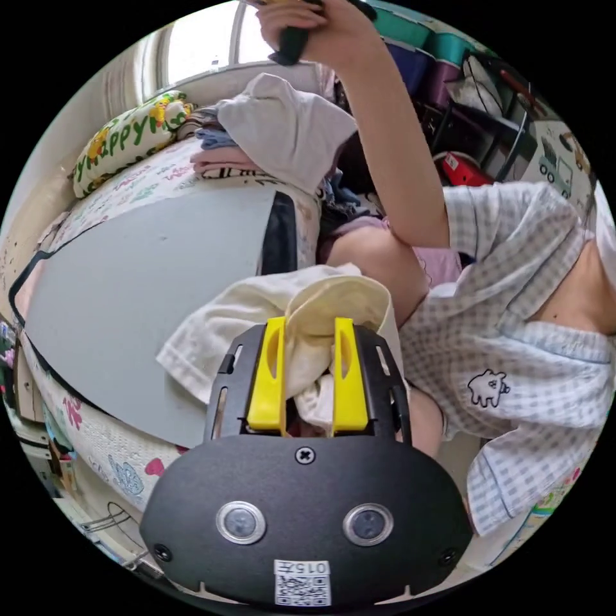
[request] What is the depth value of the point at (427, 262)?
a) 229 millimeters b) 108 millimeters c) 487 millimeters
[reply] c) 487 millimeters
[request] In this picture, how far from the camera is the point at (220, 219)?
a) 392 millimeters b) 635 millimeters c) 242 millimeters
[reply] c) 242 millimeters
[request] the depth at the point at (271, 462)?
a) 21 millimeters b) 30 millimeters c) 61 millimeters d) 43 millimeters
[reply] d) 43 millimeters
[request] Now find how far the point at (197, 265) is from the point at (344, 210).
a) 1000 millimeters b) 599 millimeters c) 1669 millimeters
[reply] b) 599 millimeters
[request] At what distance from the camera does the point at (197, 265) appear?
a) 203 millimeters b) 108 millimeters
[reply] a) 203 millimeters
